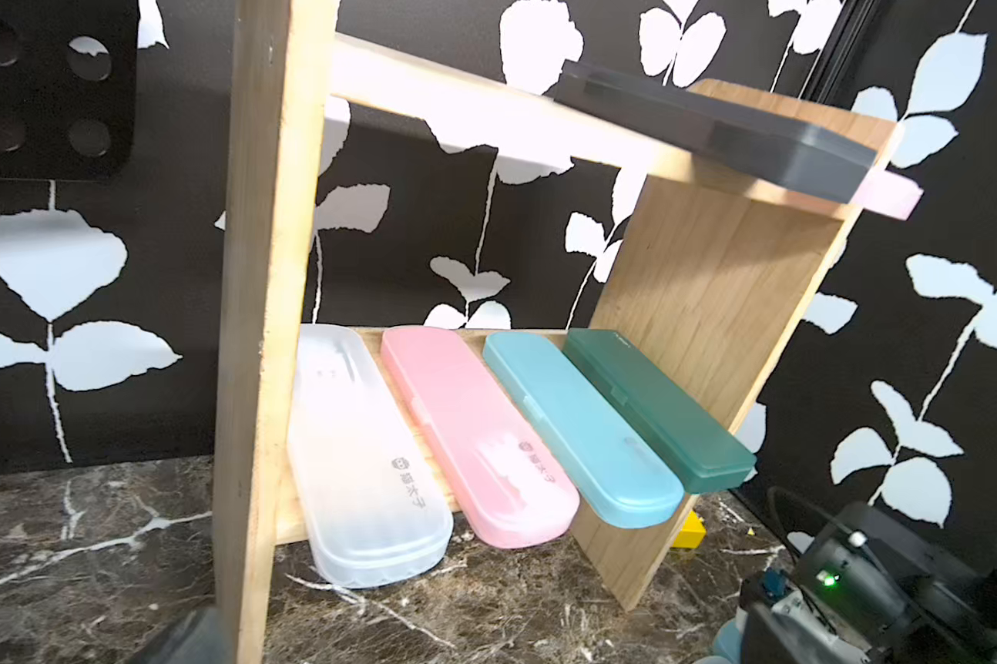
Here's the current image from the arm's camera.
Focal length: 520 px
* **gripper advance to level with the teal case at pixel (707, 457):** 26 cm
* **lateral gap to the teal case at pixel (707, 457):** 17 cm right
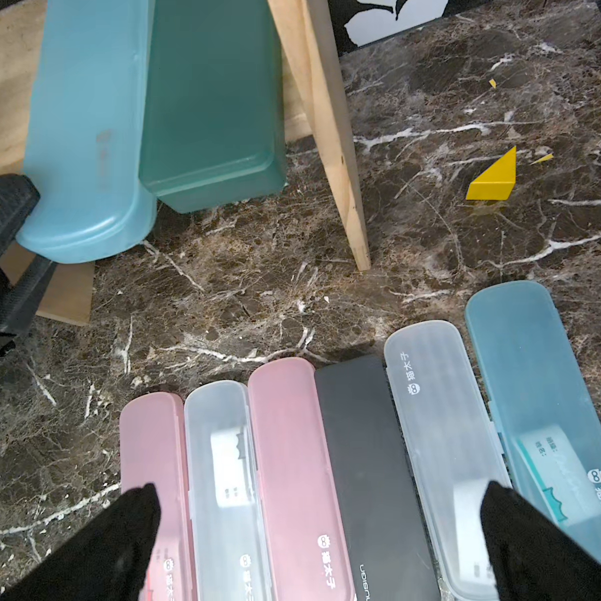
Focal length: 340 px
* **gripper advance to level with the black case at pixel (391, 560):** 11 cm
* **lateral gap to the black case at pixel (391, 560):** 7 cm right
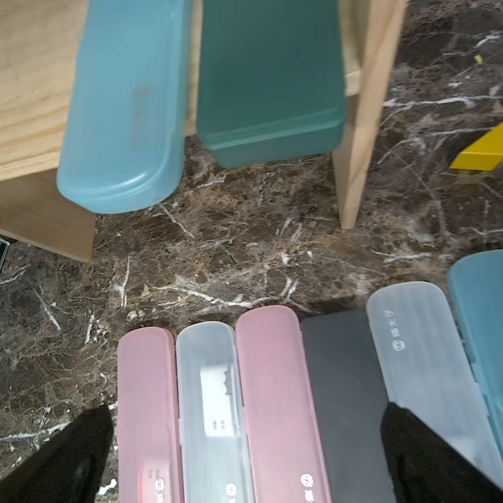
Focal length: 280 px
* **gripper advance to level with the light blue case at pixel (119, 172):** 9 cm
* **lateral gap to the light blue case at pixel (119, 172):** 7 cm left
